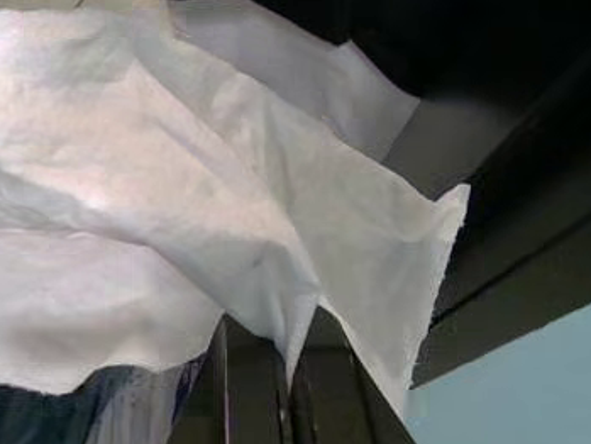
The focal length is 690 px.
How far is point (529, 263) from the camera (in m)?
0.165
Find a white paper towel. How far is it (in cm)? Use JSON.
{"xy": [34, 200], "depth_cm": 10.9}
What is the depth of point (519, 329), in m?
0.201
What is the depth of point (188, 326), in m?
0.118
